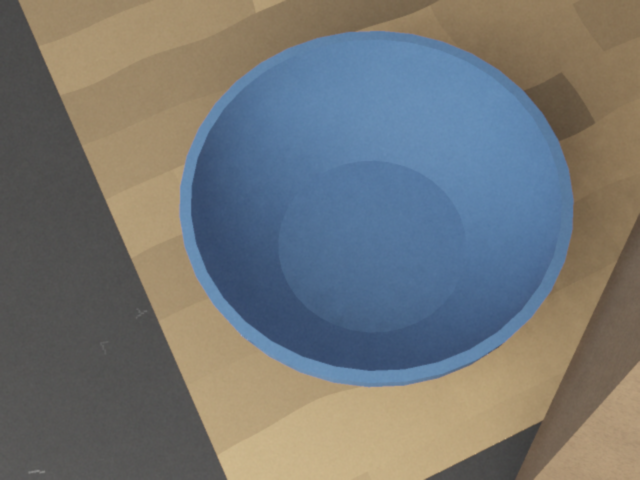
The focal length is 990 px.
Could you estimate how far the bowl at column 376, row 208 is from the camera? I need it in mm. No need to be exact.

294 millimetres.

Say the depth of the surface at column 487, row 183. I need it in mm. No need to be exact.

288 millimetres.

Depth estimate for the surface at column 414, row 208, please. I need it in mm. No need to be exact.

294 millimetres.

